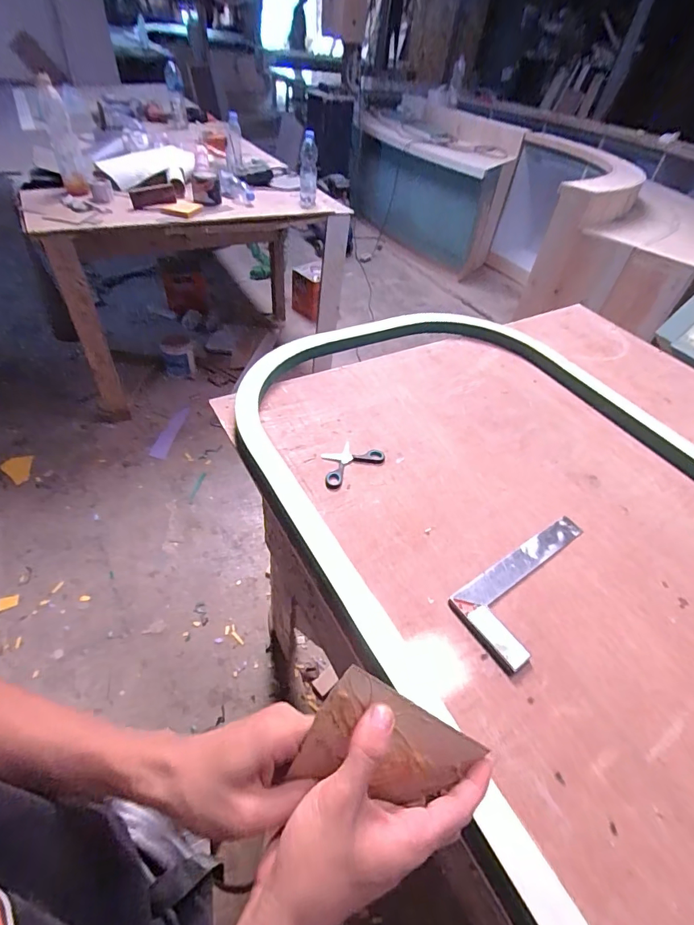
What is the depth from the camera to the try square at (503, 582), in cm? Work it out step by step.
Edges: (467, 628), (580, 529)
Actual span parallel to the image plane: about 23.7 cm
Span in pixels = sqrt((580 - 467)^2 + (628 - 529)^2) = 150 px
Focal length: about 430 px
Distance from the camera = focal length * actual span / span in pixels = 430 * 23.7 / 150 = 67.9 cm
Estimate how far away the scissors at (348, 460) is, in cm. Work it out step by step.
Edges: (325, 486), (383, 453)
Actual span parallel to the image plane: about 12.8 cm
Span in pixels = sqrt((383 - 325)^2 + (486 - 453)^2) = 67 px
Distance from the camera = focal length * actual span / span in pixels = 430 * 12.8 / 67 = 82.1 cm
